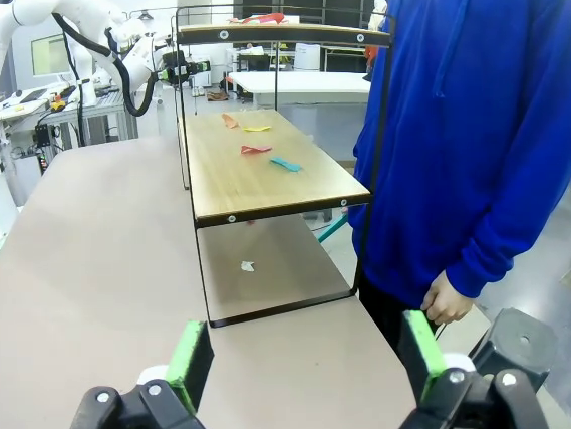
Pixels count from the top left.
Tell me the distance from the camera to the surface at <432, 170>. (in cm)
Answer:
48.2 cm
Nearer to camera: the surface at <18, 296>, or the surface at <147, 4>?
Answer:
the surface at <18, 296>
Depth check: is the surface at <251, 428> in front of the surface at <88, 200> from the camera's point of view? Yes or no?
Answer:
yes
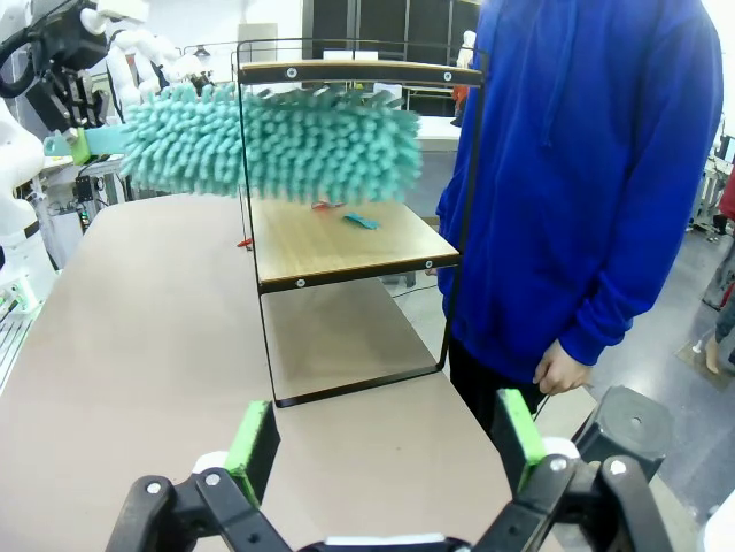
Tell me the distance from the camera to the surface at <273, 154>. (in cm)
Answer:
32.8 cm
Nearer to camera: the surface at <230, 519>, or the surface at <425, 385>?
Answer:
the surface at <230, 519>
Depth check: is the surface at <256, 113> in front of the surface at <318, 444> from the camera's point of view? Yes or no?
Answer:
yes
